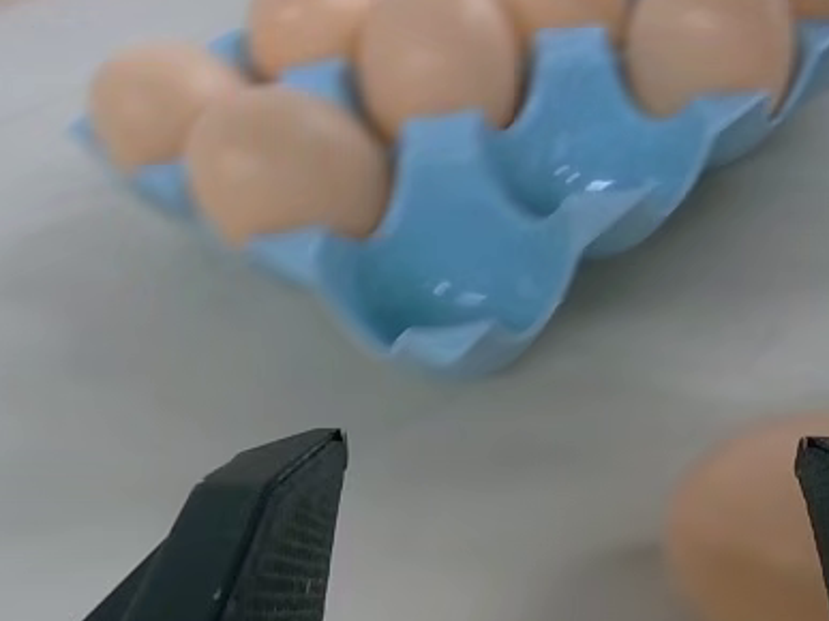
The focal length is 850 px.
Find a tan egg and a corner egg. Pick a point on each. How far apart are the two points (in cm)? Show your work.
Tan egg: at (279, 159), depth ≈ 18.5 cm
Corner egg: at (440, 50), depth ≈ 20.0 cm
Gap across the image ≈ 4.5 cm
Depth gap = 20.0 - 18.5 = 1.5 cm
Distance = √(gap across the image² + depth gap²) = √(4.5² + 1.5²) = 4.7 cm
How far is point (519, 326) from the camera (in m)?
0.177
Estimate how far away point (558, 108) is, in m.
0.203
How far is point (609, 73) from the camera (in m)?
0.204
